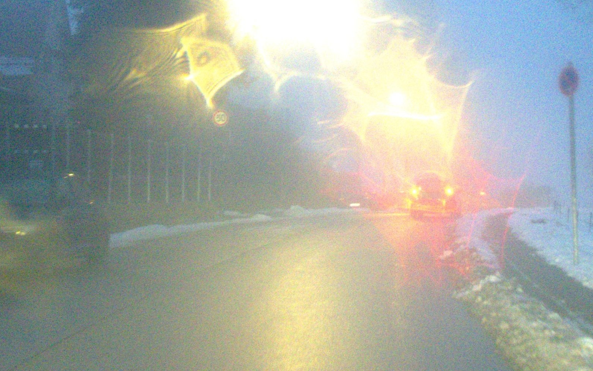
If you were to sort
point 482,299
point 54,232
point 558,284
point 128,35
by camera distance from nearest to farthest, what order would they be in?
point 482,299 < point 558,284 < point 54,232 < point 128,35

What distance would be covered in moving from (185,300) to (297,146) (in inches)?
1992

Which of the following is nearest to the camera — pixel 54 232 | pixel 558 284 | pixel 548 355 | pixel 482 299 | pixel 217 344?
pixel 548 355

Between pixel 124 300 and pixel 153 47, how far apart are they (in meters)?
28.9

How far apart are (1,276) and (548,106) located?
7.50 metres

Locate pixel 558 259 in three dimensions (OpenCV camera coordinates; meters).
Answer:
(3.94, 1.10, 19.23)

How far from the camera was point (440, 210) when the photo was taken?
4675 centimetres

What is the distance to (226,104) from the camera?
44821 mm

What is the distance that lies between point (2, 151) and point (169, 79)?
541 inches

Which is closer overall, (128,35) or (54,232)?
(54,232)

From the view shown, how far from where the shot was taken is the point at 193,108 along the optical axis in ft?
150

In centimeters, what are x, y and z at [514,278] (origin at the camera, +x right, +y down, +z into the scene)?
(259, 110, 1518)

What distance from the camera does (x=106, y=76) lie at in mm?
43233

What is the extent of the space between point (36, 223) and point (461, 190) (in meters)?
32.0

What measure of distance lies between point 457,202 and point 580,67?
29897 mm

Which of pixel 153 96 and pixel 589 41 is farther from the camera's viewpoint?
pixel 153 96

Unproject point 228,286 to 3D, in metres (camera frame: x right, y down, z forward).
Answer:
(-0.88, 1.29, 16.37)

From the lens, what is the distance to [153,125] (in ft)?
141

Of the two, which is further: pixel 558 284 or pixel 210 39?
pixel 210 39

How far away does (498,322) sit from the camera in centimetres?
1197

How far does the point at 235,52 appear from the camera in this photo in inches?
1724

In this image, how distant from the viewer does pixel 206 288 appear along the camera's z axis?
16000mm

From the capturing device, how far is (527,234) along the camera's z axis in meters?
27.2
